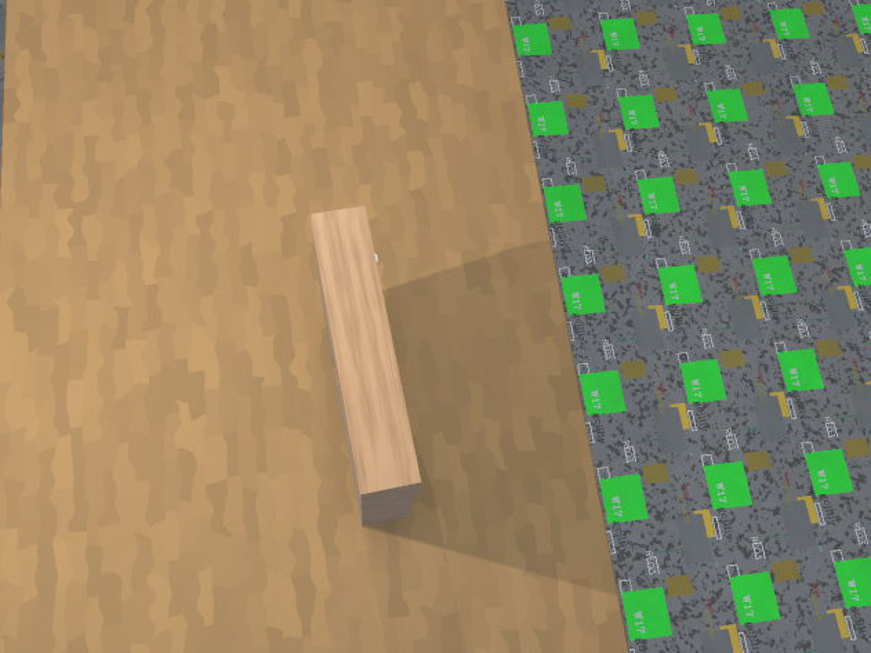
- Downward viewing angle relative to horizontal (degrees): 71
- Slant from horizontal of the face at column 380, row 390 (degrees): 0
